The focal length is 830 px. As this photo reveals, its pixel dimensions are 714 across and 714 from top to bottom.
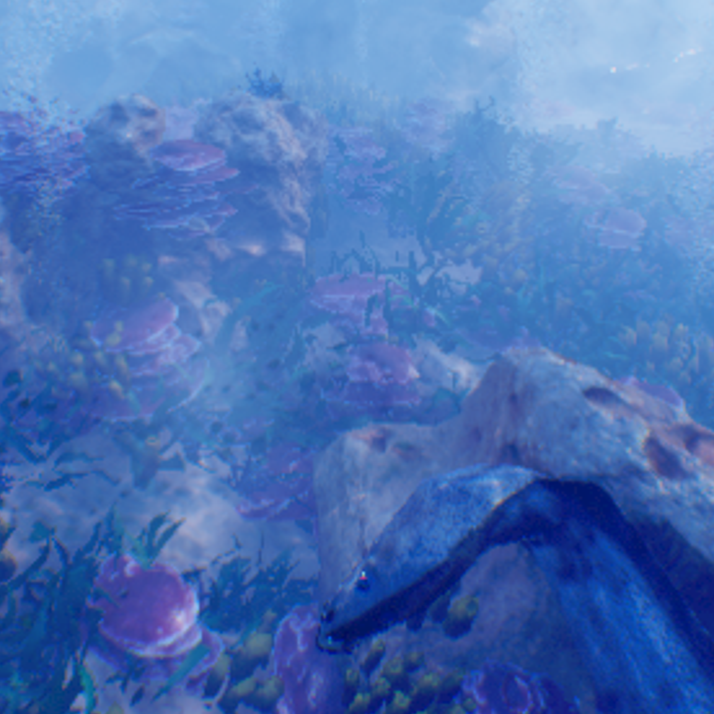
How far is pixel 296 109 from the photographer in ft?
36.0

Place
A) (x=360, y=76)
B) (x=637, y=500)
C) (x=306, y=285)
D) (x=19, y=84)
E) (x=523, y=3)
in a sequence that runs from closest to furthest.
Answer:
(x=637, y=500) → (x=306, y=285) → (x=19, y=84) → (x=360, y=76) → (x=523, y=3)

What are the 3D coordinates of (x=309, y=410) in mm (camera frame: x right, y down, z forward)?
(-548, 511, 9731)

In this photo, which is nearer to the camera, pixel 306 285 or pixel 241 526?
pixel 241 526

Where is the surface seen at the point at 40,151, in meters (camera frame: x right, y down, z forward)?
(-3.25, -2.13, 8.23)

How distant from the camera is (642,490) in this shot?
6206 mm

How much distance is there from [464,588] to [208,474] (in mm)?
3144

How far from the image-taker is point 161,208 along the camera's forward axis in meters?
8.89

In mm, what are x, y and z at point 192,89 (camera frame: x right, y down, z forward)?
(-3766, -6136, 18039)

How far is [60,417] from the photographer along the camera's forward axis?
8.50 m

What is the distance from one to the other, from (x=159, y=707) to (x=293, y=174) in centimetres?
595

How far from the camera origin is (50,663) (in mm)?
7004

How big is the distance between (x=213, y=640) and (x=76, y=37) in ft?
56.6

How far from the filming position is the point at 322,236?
475 inches

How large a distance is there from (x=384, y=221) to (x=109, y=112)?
4455mm

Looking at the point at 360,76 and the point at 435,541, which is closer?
the point at 435,541

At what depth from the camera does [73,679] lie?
20.9ft

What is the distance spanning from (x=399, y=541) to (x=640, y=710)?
1981 mm

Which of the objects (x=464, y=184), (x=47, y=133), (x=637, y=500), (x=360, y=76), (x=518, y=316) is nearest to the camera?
(x=637, y=500)

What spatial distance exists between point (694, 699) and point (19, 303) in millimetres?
6792

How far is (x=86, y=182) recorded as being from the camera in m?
9.26

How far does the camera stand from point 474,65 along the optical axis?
71.3ft

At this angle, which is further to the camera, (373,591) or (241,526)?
(241,526)
